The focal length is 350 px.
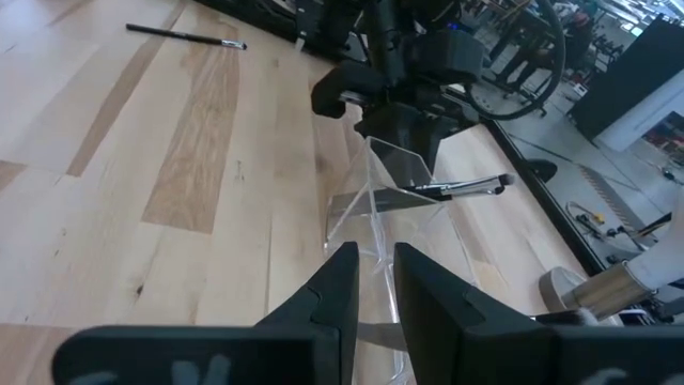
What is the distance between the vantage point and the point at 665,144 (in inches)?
167.67

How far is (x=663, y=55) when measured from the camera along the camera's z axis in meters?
4.049

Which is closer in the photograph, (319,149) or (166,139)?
(166,139)

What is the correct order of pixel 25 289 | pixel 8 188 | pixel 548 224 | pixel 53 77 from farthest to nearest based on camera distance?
1. pixel 548 224
2. pixel 53 77
3. pixel 8 188
4. pixel 25 289

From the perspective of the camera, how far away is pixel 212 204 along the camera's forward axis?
264 millimetres

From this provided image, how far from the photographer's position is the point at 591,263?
472 mm

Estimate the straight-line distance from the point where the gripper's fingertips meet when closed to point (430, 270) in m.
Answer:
0.027

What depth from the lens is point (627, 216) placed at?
3.502 metres

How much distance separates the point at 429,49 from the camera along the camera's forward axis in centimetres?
30.4

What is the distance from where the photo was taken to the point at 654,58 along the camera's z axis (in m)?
4.102

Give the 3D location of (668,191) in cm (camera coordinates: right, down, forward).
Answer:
(439.6, -3.3, 464.5)

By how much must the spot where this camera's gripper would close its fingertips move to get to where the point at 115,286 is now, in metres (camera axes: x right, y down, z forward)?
(-0.139, 0.034, 0.086)

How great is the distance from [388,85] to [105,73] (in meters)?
0.254

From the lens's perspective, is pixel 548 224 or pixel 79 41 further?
pixel 548 224

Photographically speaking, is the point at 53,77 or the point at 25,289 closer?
the point at 25,289

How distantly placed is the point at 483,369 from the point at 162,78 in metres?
0.378

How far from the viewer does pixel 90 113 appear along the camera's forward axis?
0.270 meters

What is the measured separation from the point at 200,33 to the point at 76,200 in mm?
298

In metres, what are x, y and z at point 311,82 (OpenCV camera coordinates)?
(-0.044, -0.154, 0.481)

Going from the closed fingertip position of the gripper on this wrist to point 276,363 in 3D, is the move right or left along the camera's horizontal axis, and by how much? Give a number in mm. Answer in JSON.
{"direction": "left", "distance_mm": 18}

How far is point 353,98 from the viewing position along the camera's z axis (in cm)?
30.2

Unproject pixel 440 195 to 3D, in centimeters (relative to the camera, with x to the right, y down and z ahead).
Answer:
(7.2, 0.1, 25.4)

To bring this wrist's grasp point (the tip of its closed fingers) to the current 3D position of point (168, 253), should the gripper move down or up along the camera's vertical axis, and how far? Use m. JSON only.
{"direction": "down", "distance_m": 0.020}

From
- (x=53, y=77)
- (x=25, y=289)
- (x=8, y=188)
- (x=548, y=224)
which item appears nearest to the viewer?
(x=25, y=289)

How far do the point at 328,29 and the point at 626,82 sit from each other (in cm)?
532.4

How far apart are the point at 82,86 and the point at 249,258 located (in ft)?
0.675

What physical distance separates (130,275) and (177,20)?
1.177 ft
